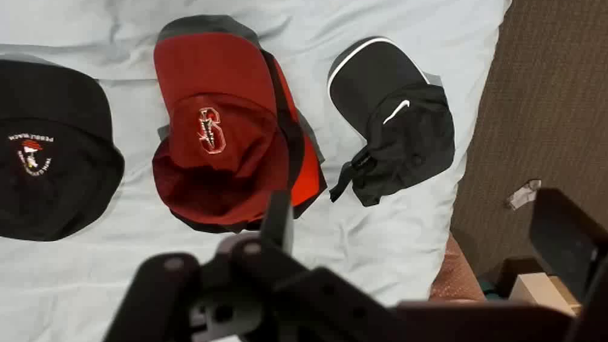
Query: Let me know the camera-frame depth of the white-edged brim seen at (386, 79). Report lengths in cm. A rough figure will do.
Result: I'd estimate 58 centimetres.
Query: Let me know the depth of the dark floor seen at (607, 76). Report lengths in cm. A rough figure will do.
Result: I'd estimate 129 centimetres.
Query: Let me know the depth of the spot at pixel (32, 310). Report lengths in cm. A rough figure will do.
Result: I'd estimate 80 centimetres.
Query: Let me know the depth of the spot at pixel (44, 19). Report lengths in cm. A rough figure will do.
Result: I'd estimate 54 centimetres.
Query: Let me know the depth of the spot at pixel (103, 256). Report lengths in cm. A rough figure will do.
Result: I'd estimate 75 centimetres.
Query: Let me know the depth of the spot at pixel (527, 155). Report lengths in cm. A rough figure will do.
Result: I'd estimate 143 centimetres.
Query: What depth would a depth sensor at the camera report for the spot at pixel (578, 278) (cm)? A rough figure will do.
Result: That's 13 centimetres.
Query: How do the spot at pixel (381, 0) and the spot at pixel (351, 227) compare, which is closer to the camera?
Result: Looks like the spot at pixel (381, 0).
